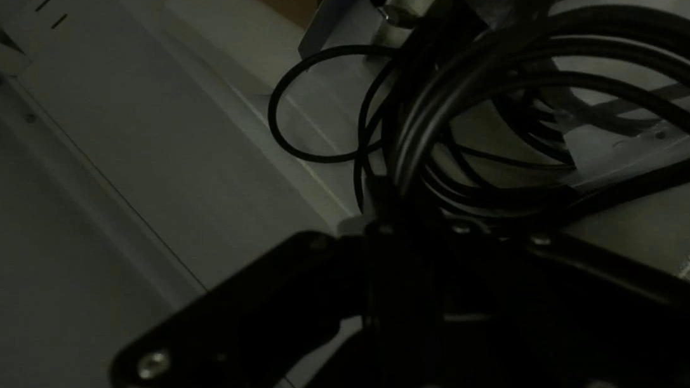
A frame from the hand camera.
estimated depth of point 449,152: 36 centimeters
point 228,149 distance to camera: 38 centimeters
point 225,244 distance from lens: 38 centimeters
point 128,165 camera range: 38 centimeters
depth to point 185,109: 38 centimeters
